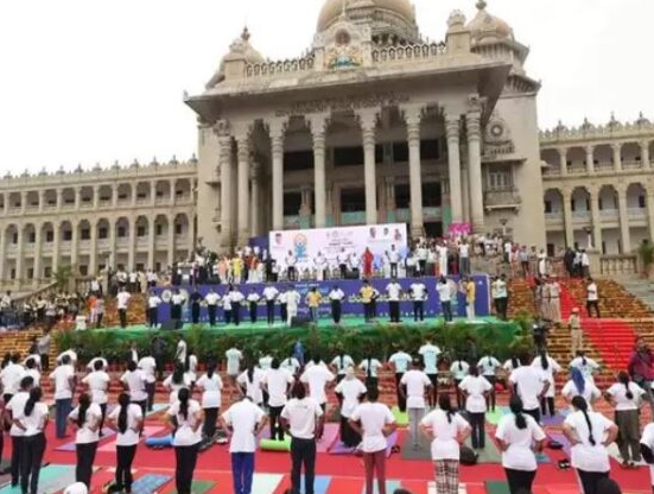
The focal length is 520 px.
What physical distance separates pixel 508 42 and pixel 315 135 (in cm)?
2056

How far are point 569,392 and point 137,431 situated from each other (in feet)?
19.5

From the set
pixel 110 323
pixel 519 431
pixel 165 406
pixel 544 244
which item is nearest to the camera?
pixel 519 431

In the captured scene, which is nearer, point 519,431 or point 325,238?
point 519,431

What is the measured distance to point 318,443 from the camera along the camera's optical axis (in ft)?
32.2

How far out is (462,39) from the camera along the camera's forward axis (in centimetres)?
3064

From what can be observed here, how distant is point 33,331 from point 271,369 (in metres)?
18.1

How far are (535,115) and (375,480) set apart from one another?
37488 millimetres

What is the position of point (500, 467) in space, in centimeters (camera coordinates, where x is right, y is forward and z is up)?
(276, 821, -350)

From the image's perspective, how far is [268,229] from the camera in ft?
120

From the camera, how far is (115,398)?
14325 millimetres

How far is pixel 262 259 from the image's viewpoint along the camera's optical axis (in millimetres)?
26030

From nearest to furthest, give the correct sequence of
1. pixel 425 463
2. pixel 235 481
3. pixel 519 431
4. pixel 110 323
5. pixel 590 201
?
1. pixel 519 431
2. pixel 235 481
3. pixel 425 463
4. pixel 110 323
5. pixel 590 201

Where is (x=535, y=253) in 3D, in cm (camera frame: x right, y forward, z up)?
(1017, 2502, -31)

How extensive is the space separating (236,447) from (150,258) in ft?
172

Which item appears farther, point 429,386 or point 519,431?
point 429,386

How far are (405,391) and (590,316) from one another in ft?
38.5

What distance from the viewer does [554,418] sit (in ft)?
35.8

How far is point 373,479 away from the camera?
7100 millimetres

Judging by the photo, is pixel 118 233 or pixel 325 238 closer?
pixel 325 238

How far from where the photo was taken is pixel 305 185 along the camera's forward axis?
37024mm

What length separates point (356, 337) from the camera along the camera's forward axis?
15.7 m

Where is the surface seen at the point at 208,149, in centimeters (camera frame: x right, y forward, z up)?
(-1003, 4452, 832)
